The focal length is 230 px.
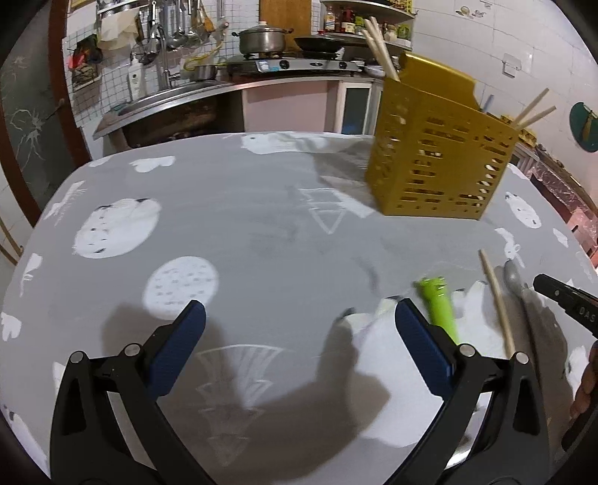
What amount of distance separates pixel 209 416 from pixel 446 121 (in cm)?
27.0

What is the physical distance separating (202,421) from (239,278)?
105 millimetres

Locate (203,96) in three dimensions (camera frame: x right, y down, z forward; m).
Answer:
(-0.355, -0.527, 0.691)

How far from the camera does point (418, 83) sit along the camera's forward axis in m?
0.18

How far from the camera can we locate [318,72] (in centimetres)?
100.7

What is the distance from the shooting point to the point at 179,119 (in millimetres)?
753

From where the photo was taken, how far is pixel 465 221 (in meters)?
0.22

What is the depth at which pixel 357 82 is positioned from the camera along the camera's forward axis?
111.9 centimetres

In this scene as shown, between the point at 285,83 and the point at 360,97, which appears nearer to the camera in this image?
the point at 285,83

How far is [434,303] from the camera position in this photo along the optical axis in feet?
0.47

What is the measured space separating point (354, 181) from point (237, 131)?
893 millimetres

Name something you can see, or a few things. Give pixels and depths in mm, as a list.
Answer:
- grey counter (242, 223): 201 mm

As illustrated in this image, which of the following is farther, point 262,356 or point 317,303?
point 317,303

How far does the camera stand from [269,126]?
1.03m

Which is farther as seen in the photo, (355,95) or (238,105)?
(355,95)

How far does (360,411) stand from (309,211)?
6.74 inches

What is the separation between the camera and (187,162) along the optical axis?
0.28 metres

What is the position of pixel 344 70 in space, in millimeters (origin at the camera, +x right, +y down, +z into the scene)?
(270, -994, 1093)
